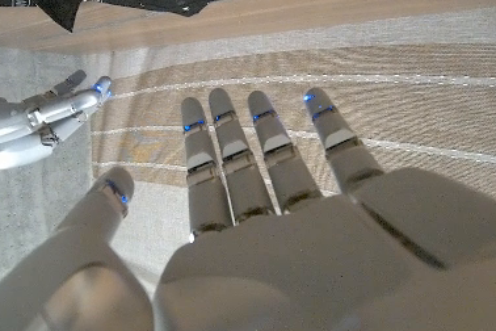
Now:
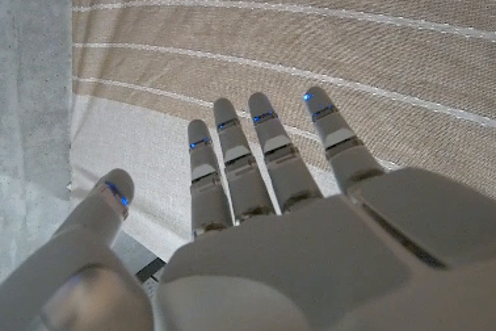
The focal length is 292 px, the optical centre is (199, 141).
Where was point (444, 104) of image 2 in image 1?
[460, 149]
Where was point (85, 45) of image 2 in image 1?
[103, 132]
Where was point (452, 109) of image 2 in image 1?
[469, 154]
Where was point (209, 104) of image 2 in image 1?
hidden
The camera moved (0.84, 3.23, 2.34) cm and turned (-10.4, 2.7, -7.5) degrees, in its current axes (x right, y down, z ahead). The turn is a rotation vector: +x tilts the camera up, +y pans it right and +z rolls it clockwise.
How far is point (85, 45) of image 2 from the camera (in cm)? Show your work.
In image 1: (103, 132)
Lens distortion: small, but non-square pixels can throw off triangulation
Estimated depth ≈ 99.0 cm
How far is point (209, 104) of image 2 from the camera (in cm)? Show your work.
In image 1: hidden, so can't triangulate
Estimated depth ≈ 72.8 cm
